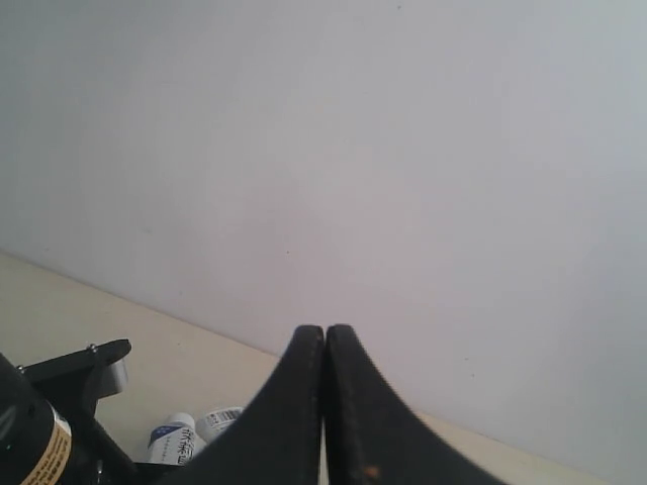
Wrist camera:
Is the gap between the camera and the pale wall at pixel (x=355, y=152) smaller than 30 cm? (yes/no)
Answer:
No.
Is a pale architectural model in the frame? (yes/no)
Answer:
No.
